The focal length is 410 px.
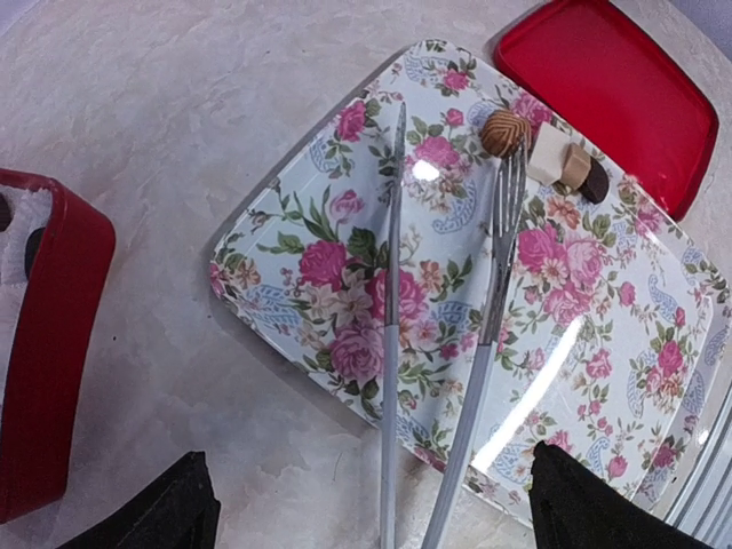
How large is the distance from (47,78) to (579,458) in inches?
18.18

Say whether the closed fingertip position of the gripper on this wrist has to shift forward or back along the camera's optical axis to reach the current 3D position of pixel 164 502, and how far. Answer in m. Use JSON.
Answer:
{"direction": "back", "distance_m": 0.026}

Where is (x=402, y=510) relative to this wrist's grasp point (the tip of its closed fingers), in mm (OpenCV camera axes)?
(17, 71, 90)

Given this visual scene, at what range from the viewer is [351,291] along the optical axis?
8.04 inches

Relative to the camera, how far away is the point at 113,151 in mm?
215

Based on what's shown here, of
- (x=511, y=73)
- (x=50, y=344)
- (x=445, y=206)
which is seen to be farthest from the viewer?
(x=511, y=73)

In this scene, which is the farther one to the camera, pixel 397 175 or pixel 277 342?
pixel 397 175

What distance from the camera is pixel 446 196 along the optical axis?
0.721 feet

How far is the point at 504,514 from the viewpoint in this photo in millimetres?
187

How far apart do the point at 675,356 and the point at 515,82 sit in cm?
21.5

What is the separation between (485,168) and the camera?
0.226m

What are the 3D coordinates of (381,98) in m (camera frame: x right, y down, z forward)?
(0.008, -0.105, 0.226)

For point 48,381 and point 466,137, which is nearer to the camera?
point 48,381

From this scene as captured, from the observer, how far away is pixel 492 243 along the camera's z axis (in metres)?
0.209

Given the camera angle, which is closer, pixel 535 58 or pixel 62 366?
pixel 62 366

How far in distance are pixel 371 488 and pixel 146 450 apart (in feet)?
0.396

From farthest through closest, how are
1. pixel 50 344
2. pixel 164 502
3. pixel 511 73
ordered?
pixel 511 73
pixel 50 344
pixel 164 502

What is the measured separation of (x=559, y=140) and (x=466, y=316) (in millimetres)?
123

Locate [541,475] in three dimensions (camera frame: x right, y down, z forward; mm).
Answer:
(44, 50, 87)

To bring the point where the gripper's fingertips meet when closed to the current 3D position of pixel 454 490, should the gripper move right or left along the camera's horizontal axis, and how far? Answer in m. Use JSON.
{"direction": "right", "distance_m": 0.038}

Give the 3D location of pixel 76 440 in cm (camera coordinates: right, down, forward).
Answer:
(-16.7, 9.5, 17.6)

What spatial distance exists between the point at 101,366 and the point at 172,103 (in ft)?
0.551

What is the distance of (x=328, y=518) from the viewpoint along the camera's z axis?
0.181 m

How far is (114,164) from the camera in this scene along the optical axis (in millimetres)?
214

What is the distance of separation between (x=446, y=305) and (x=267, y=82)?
175 mm

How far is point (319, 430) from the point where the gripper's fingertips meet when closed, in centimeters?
10.3

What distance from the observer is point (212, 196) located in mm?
213
